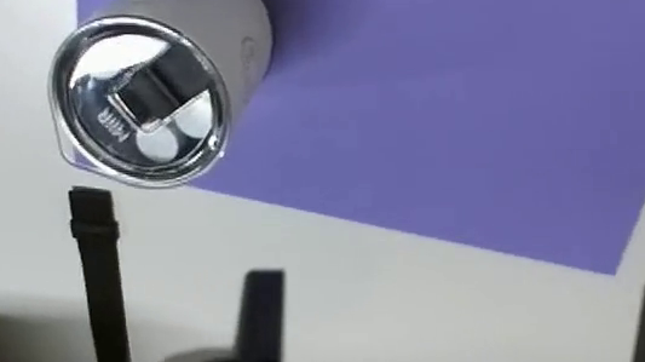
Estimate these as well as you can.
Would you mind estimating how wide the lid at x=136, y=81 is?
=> The real width of the lid at x=136, y=81 is roughly 0.080m.
